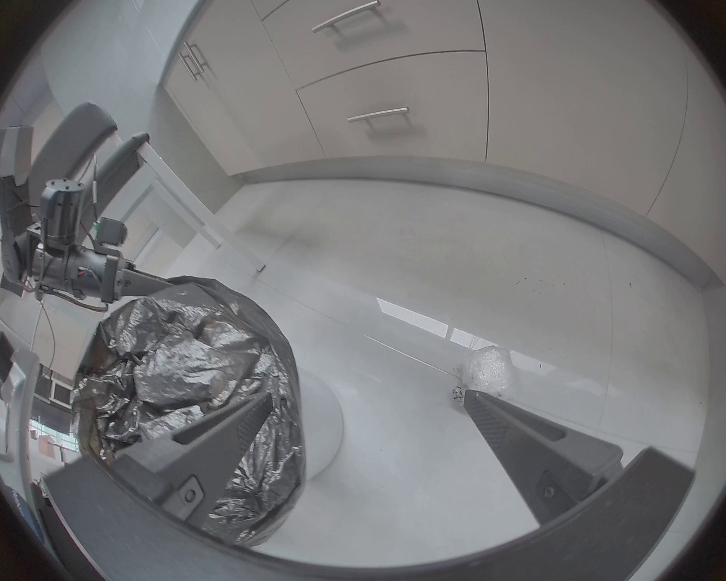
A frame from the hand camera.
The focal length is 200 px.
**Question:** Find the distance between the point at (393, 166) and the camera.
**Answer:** 52.8cm

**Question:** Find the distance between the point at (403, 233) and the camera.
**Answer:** 44.8cm

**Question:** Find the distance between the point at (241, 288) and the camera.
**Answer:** 53.0cm

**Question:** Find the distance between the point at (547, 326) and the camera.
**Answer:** 25.9cm

